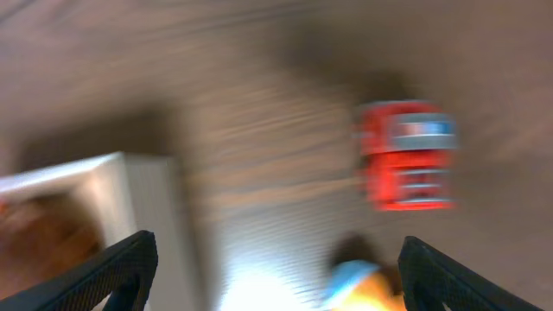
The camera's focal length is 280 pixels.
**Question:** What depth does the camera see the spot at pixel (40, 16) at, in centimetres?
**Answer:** 30.5

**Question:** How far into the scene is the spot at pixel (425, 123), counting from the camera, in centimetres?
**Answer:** 21.1

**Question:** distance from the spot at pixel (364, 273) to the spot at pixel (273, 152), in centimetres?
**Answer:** 13.8

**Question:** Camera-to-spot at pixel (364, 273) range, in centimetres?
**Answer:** 24.6

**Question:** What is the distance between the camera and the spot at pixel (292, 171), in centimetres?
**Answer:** 28.0

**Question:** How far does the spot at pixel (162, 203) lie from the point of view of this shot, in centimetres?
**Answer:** 27.7

